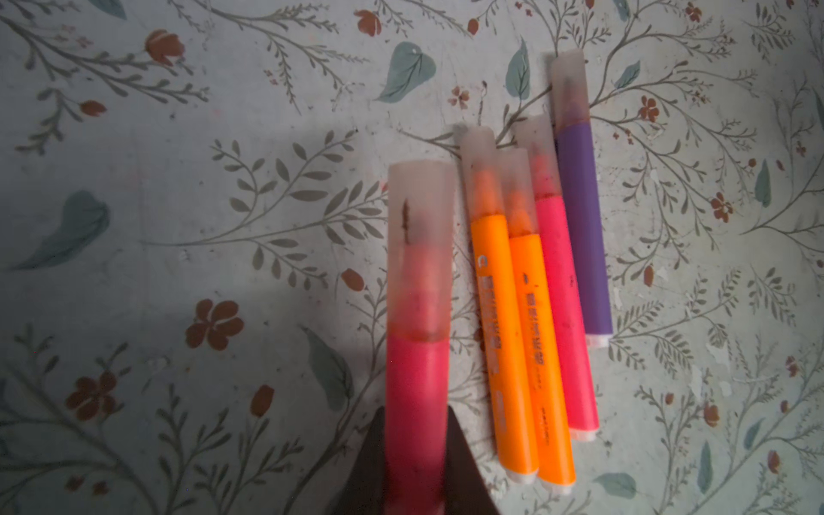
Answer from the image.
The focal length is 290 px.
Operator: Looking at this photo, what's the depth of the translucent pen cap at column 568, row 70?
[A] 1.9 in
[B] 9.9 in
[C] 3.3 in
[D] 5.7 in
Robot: D
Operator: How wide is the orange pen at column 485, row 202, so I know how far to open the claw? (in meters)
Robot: 0.014 m.
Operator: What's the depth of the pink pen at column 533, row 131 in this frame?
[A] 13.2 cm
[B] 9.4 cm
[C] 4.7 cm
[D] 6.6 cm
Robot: A
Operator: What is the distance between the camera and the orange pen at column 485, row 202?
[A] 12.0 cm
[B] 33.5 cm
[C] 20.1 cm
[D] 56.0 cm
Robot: A
